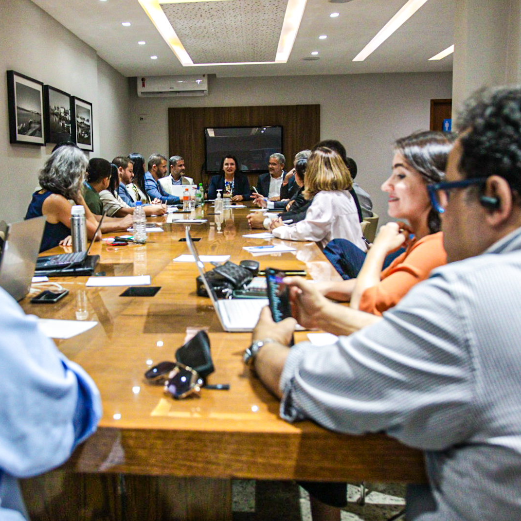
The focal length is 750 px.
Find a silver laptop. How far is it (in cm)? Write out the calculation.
Location: (227, 306)
Opposite edges: (187, 226), (252, 329)
Apparent size = √((252 − 187)² + (329 − 226)²) = 122 px
Actual size ≈ 33.4 cm
Depth = focal length × actual size ÷ apparent size = 750 × 33.4 ÷ 122 = 205.3 cm
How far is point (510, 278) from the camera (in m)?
1.311
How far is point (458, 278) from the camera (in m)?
1.328
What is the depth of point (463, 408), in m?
1.317
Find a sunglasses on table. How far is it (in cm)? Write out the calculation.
Location: (180, 380)
Opposite edges: (146, 371), (229, 388)
Apparent size = √((229 − 146)² + (388 − 371)²) = 85 px
Actual size ≈ 18.2 cm
Depth = focal length × actual size ÷ apparent size = 750 × 18.2 ÷ 85 = 160.6 cm
